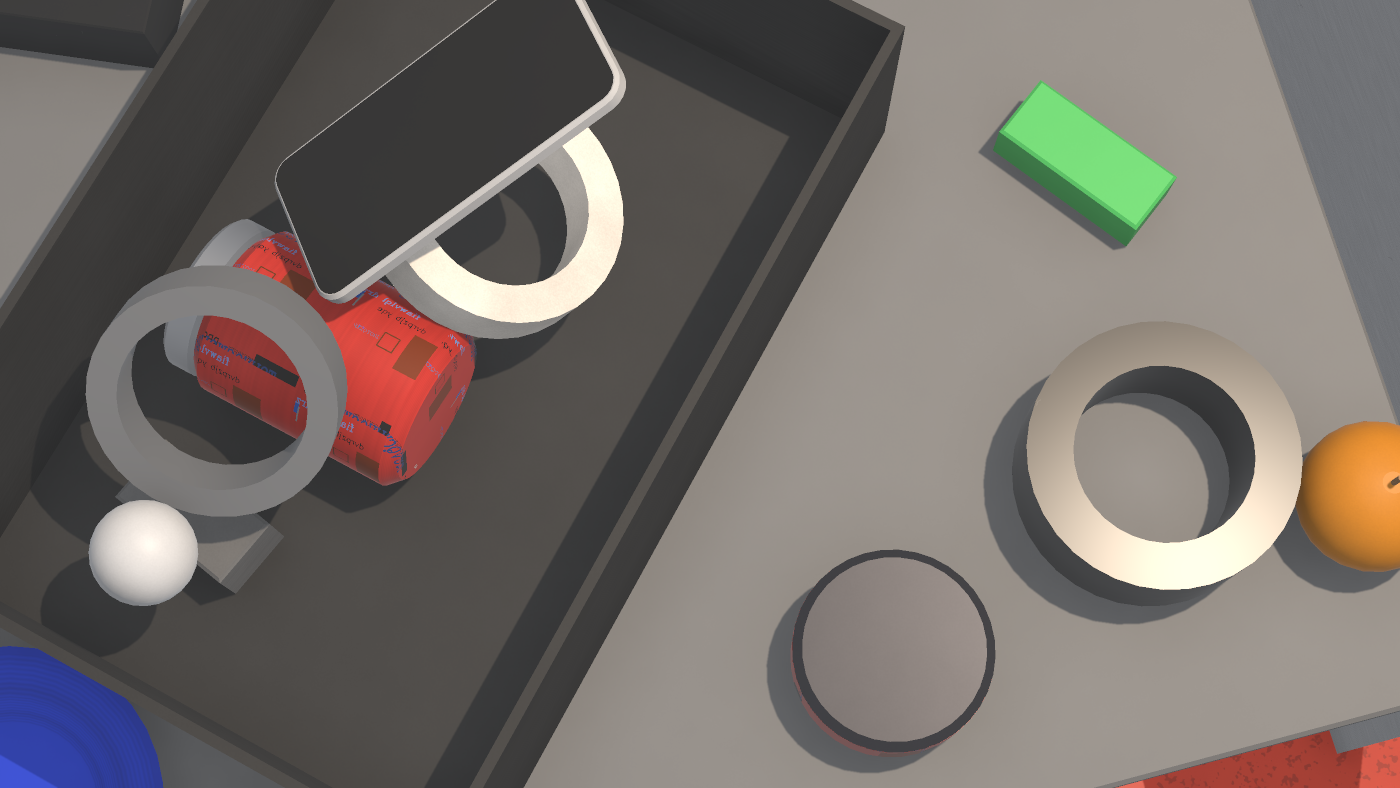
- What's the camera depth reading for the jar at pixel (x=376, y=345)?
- 881mm.
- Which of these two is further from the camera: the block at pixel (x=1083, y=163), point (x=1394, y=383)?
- Point (x=1394, y=383).
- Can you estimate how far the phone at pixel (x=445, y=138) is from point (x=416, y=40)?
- 158mm.
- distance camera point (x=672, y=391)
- 953mm.
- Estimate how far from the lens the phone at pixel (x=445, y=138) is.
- 853mm.
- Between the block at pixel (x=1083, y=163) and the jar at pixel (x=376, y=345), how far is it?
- 322mm.
